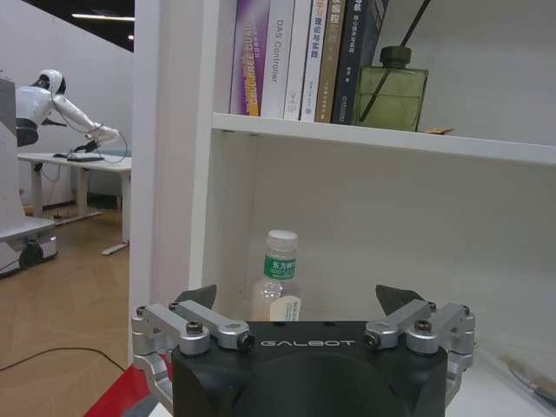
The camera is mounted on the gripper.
Question: The point at (54,366): how much farther than the bottle at pixel (278,287)?
Answer: 1040mm

Question: Which is more close to camera, the point at (179,257) or the point at (380,107)?
Answer: The point at (380,107)

Question: the point at (98,54) or the point at (472,187) nearer to camera
Answer: The point at (472,187)

Question: Tell me the distance between the point at (472,187) and the bottle at pixel (278,287).
Answer: 389mm

Question: What distance is the point at (95,321) from the camera at?
Answer: 1826mm

Question: Is the point at (29,142) less than 1000mm from the camera?
Answer: No

Question: Determine the distance from the point at (179,257) to the point at (380,107).
Answer: 488mm

